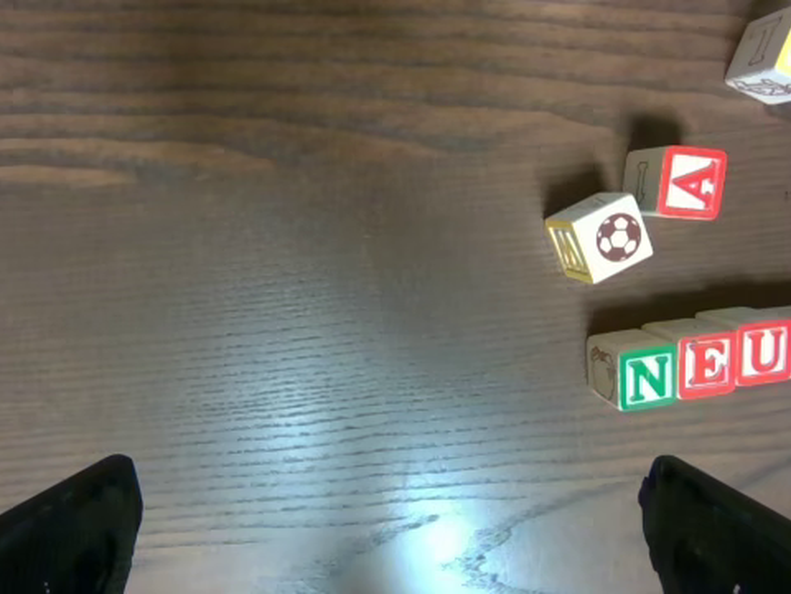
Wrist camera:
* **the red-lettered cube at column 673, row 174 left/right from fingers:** right 12.5 cm
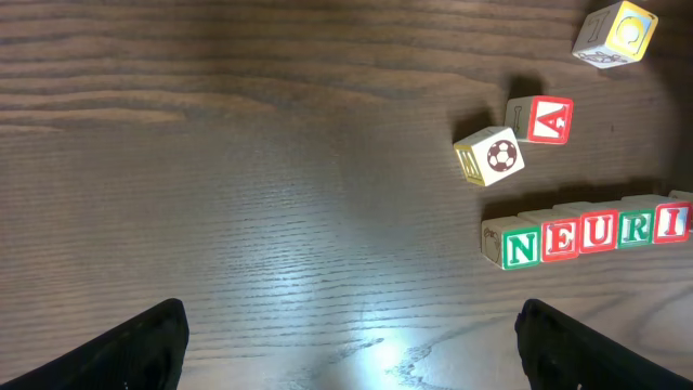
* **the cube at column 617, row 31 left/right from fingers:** right 17.6 cm
